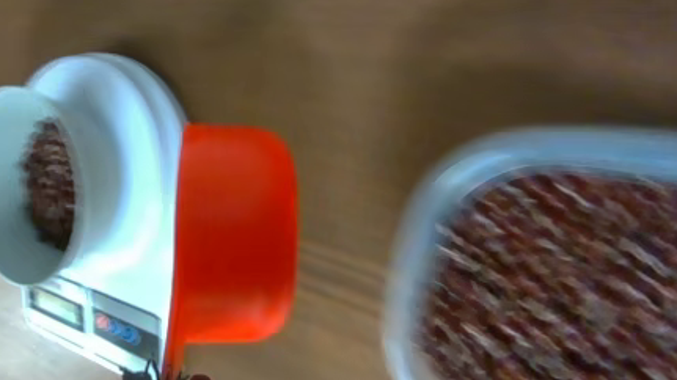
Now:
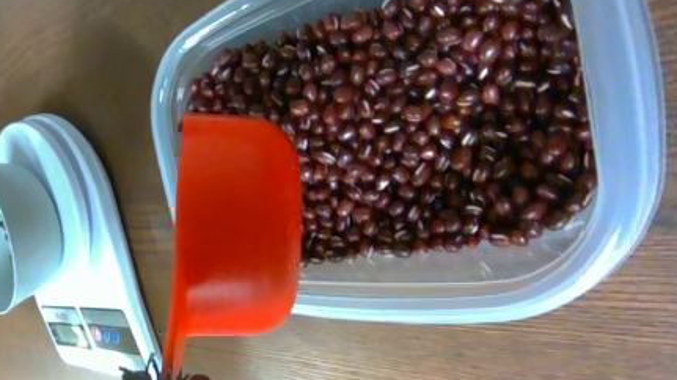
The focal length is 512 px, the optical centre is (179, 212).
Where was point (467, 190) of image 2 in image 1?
out of view
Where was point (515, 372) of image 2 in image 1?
out of view
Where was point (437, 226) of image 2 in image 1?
out of view
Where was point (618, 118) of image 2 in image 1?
out of view
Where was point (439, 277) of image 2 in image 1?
out of view
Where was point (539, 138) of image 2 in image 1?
out of view
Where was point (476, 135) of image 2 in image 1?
out of view
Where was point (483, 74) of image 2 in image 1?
out of view
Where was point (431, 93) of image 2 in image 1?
out of view
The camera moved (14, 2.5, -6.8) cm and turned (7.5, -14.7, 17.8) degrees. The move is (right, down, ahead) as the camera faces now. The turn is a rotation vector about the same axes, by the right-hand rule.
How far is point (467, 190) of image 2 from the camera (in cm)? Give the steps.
Match in image 1: out of view, so can't triangulate
Depth ≈ 17.8 cm
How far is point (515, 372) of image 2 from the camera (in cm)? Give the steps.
Match in image 1: out of view, so can't triangulate
Depth ≈ 21.0 cm
